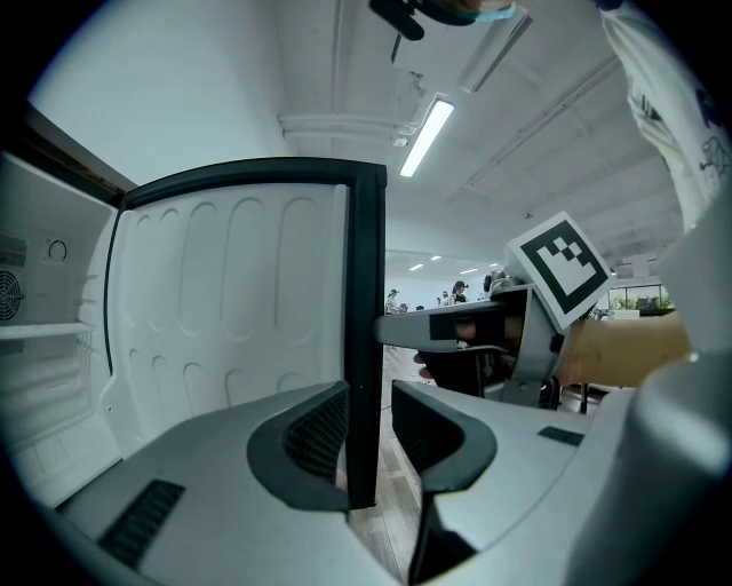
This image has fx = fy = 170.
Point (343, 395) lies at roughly 0.1 m from the camera.
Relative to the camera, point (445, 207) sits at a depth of 3.2 m.
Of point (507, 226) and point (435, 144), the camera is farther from point (507, 226).
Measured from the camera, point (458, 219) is 3.3 m away.
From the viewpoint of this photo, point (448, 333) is 0.1 m away.
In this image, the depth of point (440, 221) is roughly 3.2 m.
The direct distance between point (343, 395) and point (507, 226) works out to 5.1 m.
